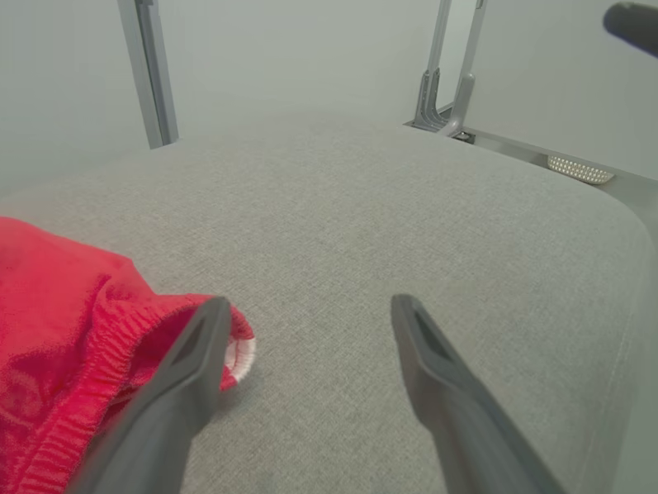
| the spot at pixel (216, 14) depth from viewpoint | 754 mm |
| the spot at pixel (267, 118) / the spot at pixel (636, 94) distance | 949 mm |
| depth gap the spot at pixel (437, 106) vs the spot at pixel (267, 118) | 932 mm |
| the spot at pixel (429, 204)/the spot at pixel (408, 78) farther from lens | the spot at pixel (408, 78) |
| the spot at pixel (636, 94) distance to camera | 992 mm |
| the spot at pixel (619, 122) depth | 1037 mm |
